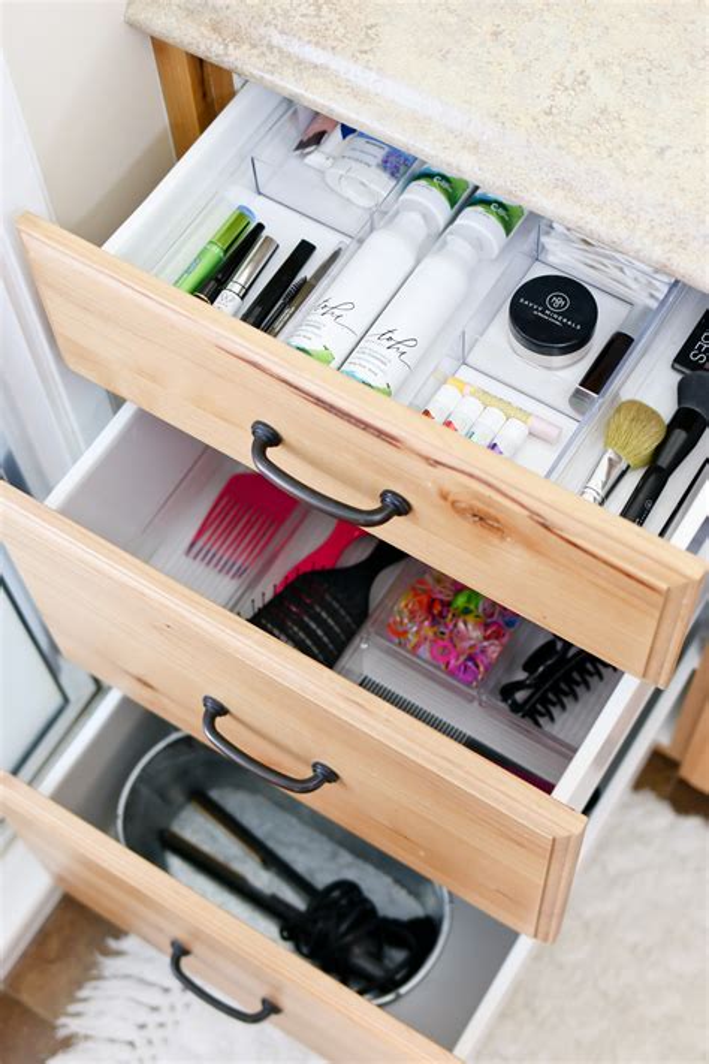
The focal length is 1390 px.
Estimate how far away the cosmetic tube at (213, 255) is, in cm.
93.9
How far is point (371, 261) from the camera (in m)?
0.915
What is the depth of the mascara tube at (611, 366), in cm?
91.0
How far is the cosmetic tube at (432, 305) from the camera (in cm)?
90.8
